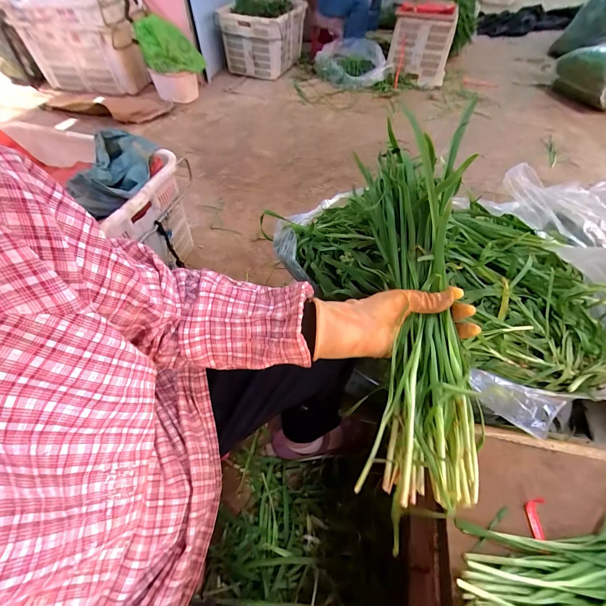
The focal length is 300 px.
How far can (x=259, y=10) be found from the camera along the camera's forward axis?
67.42 inches

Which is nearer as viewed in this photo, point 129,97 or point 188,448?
point 188,448

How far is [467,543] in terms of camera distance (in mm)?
350

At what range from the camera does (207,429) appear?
38.0cm

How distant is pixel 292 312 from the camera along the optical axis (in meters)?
0.311

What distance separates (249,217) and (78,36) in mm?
1411

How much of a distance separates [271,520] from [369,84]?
2442 mm

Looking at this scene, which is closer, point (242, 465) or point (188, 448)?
point (188, 448)

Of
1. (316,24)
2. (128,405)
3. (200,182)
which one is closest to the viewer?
(128,405)

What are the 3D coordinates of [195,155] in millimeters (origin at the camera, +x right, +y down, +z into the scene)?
(-539, -737, 1480)

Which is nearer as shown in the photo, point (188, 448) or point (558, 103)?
point (188, 448)

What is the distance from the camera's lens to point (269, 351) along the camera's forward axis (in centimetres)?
32.6

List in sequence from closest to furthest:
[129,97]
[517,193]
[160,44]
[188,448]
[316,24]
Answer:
[188,448] → [517,193] → [160,44] → [129,97] → [316,24]

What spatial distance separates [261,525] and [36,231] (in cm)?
69.8

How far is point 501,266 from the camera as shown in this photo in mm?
456

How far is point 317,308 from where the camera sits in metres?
0.334

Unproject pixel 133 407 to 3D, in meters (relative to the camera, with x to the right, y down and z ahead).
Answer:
(-0.142, 0.088, 0.248)

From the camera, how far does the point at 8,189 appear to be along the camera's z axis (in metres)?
0.167

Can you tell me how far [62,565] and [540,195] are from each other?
1.172 meters

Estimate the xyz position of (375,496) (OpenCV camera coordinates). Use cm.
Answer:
(16.4, 43.6, 66.7)

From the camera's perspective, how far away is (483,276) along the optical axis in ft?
1.438

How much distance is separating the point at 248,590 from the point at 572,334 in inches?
28.66

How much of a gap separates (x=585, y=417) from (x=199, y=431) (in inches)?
31.72
